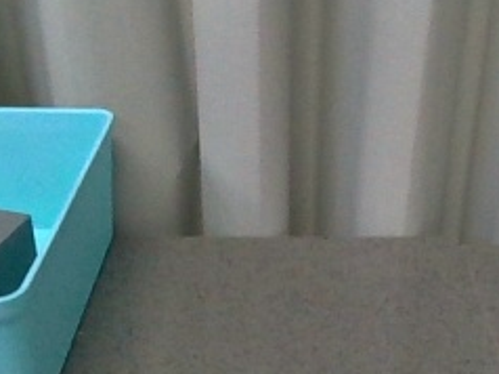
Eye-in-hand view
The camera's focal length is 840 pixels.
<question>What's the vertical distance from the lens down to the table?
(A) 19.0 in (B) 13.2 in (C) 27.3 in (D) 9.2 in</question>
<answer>B</answer>
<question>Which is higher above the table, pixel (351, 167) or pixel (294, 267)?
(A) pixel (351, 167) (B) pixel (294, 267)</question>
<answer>A</answer>
